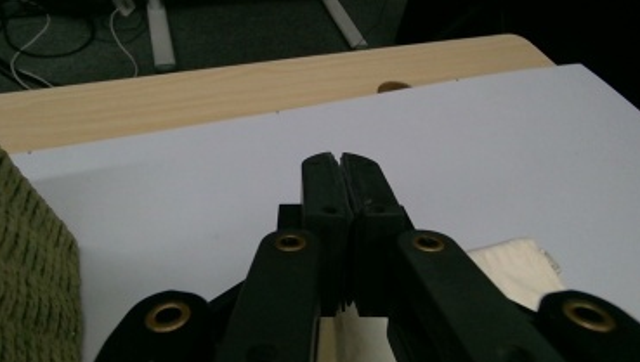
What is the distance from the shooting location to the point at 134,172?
287mm

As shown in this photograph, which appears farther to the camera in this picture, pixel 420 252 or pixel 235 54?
pixel 235 54

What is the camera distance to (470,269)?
0.229 feet

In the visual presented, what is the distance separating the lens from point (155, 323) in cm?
5.9

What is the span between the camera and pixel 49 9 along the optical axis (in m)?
1.41

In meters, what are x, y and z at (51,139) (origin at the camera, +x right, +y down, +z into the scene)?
(-0.233, -0.036, 0.317)

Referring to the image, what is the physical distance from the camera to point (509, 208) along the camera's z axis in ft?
1.04

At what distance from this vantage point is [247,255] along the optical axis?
259mm

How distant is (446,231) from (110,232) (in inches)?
9.66

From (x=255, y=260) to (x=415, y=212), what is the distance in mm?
245

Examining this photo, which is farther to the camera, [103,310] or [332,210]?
[103,310]

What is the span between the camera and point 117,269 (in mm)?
240

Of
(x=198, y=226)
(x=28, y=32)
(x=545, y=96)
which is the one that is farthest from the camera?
(x=28, y=32)

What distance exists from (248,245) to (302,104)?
177 millimetres

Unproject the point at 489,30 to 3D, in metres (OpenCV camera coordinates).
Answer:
(0.552, -0.491, 1.232)

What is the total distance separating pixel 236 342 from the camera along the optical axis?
0.05 meters

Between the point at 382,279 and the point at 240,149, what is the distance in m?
0.25

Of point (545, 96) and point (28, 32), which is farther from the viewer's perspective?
point (28, 32)

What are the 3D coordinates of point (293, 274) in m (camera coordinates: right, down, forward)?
(-0.005, 0.017, 0.067)

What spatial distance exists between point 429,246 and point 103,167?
0.926 ft

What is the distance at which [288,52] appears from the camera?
1.46 meters

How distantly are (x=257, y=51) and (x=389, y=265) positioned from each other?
4.841 feet

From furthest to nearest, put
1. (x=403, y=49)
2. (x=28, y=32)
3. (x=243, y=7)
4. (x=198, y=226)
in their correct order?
1. (x=243, y=7)
2. (x=28, y=32)
3. (x=403, y=49)
4. (x=198, y=226)
